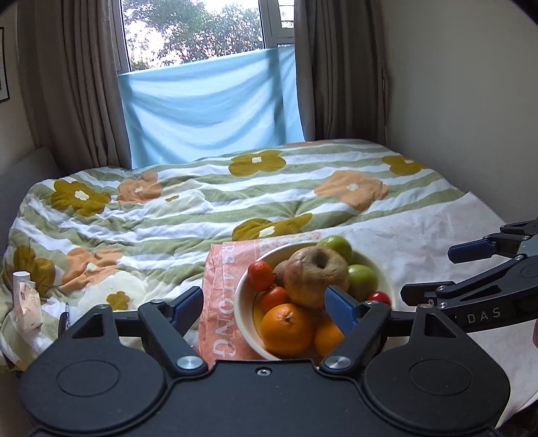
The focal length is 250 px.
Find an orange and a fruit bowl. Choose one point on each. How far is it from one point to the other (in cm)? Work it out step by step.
Orange: pixel (286, 328), depth: about 23.5 cm
Fruit bowl: pixel (245, 294), depth: about 30.8 cm
Offset across the image: about 4.8 cm
Depth offset = 30.8 - 23.5 = 7.3 cm
Total distance = sqrt(offset across the image^2 + depth offset^2) = sqrt(4.8^2 + 7.3^2) = 8.7 cm
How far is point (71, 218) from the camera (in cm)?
80.7
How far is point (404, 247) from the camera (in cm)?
37.1
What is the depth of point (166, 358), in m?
0.064
